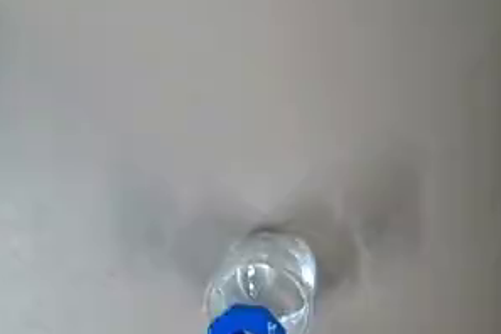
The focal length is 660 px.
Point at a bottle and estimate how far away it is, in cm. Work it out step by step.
Location: (258, 296)
Edges: (206, 298), (311, 314)
Size in pixels = √((311 − 206)² + (314 − 298)²) = 106 px
Real size ≈ 5.3 cm
Distance = focal length × real size ÷ size in pixels = 660 × 5.3 ÷ 106 = 33.0 cm
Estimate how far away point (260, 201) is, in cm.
37.3
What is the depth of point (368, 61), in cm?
34.6
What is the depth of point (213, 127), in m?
0.365
